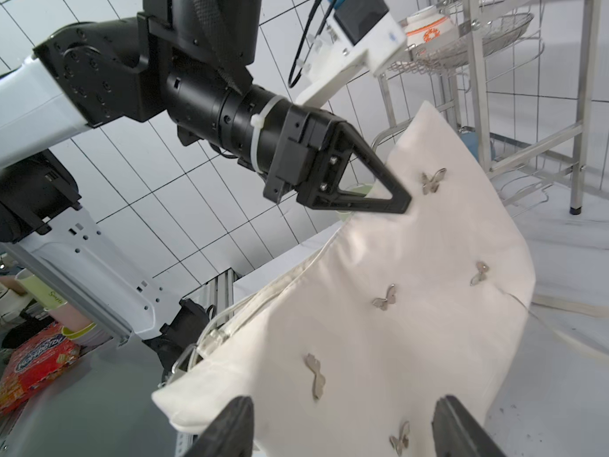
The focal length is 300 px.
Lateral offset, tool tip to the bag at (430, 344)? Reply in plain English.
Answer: About 2.7in right.
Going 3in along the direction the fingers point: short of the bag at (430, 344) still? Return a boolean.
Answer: True
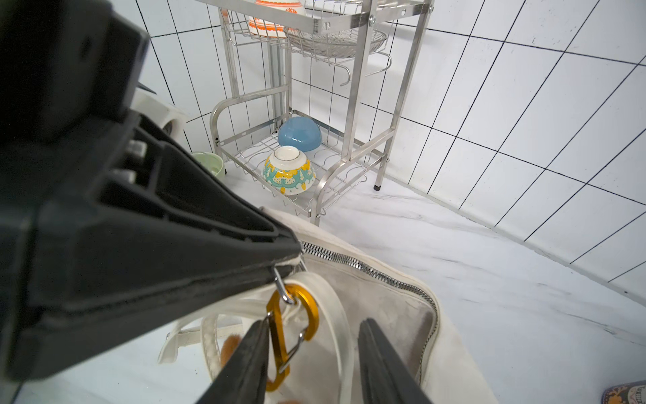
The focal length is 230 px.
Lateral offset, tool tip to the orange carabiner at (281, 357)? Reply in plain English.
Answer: About 0.6in left.
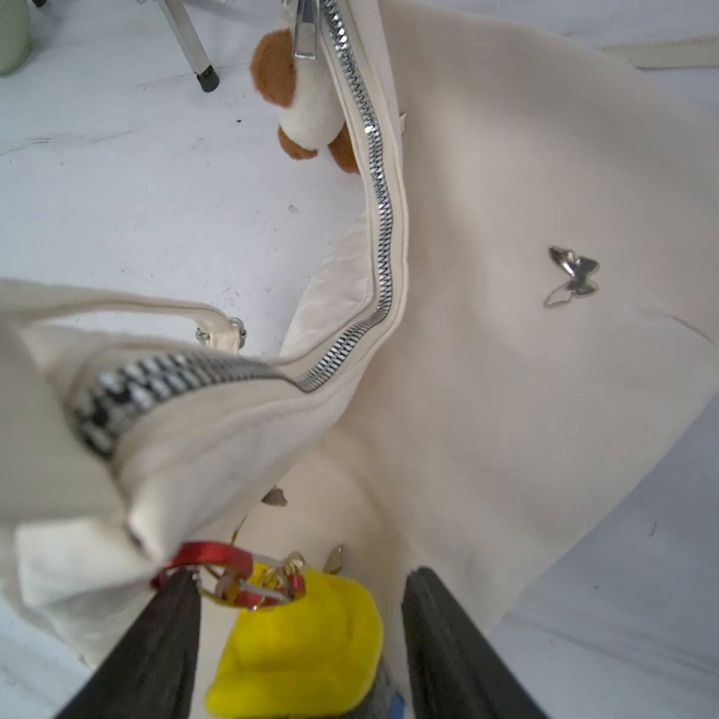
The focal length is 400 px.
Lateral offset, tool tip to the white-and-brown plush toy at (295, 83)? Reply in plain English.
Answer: About 0.2in left.
